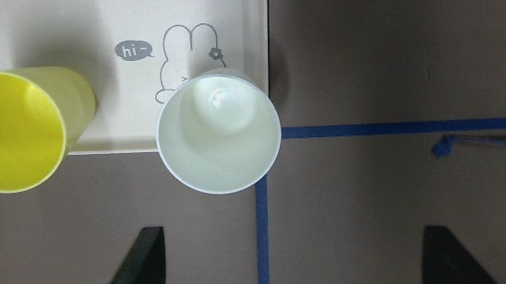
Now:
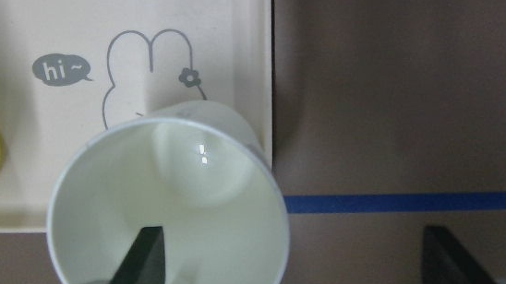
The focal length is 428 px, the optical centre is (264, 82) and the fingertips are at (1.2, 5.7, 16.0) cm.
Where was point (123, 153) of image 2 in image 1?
[181, 100]
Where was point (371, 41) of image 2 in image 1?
[330, 30]
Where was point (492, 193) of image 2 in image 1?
[406, 122]
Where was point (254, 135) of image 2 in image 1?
[258, 87]
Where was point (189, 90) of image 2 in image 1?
[215, 62]
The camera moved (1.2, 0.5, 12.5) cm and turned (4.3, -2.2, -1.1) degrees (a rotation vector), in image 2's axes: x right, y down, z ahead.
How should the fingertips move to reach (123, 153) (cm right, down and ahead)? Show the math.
Same point in image 1: (181, 100)
Lens distortion: small
With the camera's turn undone = (181, 100) rotated by (-4.3, 2.2, 1.1) degrees = (197, 131)
Parallax in x = 197 - 123 = 74 px
Pixels from centre = 197 - 264 = -67 px
Depth = (focal length * move right - pixels from centre * move ahead) / parallax = (428 * 1.2 - (-67) * 12.5) / 74 = (513.6 - (-837.5)) / 74 = 1351.1 / 74 = 18.3 cm
Right of the camera = (x - centre x) * depth / focal length = (123 - 264) * 18.3 / 428 = -6.0 cm
Down from the camera = (y - centre y) * depth / focal length = (153 - 82) * 18.3 / 428 = 3.0 cm
From the fingertips = (right, down, depth) - fingertips = (-6.0, 3.0, 18.3) - (1.2, 5.7, 16.0) = (-7.2, -2.7, 2.3) cm
If I closed now, would that point be between the fingertips? no
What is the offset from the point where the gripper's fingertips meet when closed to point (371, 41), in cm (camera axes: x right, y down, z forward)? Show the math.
Same point in image 1: (330, 30)
Lens distortion: small
With the camera's turn undone = (330, 30) rotated by (-4.3, 2.2, 1.1) degrees = (347, 64)
Parallax in x = 347 - 371 = -24 px
Pixels from centre = 347 - 264 = 83 px
Depth = (focal length * move right - pixels from centre * move ahead) / parallax = (428 * 1.2 - 83 * 12.5) / (-24) = (513.6 - 1037.5) / (-24) = -523.9 / (-24) = 21.8 cm
Right of the camera = (x - centre x) * depth / focal length = (371 - 264) * 21.8 / 428 = 5.5 cm
Down from the camera = (y - centre y) * depth / focal length = (41 - 82) * 21.8 / 428 = -2.1 cm
From the fingertips = (right, down, depth) - fingertips = (5.5, -2.1, 21.8) - (1.2, 5.7, 16.0) = (4.3, -7.8, 5.8) cm
If I closed now, would that point be between the fingertips? no
